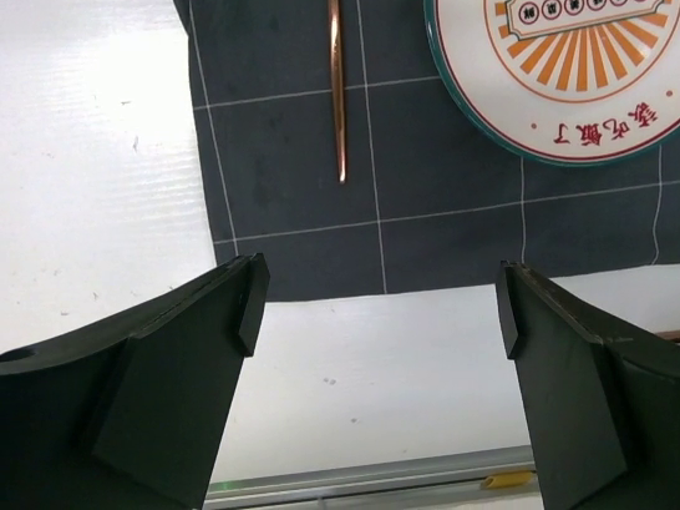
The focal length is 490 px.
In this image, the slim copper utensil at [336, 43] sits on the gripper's left.
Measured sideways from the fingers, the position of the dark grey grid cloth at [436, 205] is 30mm right.
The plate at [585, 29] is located 232mm from the end effector's fingertips.
